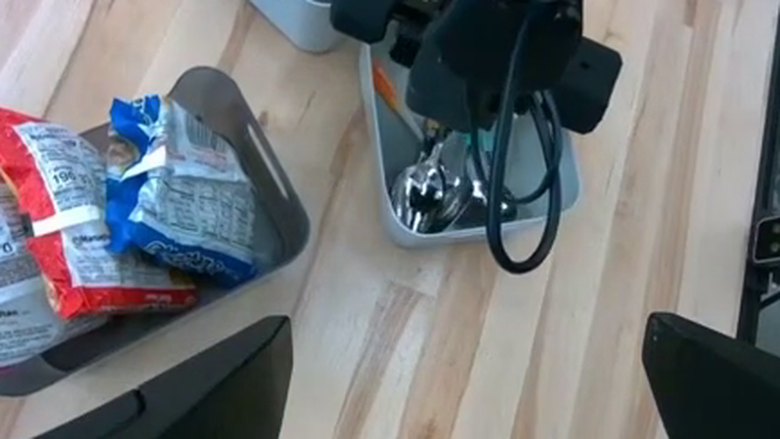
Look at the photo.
Quick check: is the snack packs at 53,231 on the right side of the gripper? nope
Looking at this image, is the grey tray at 261,177 to the left of the gripper? yep
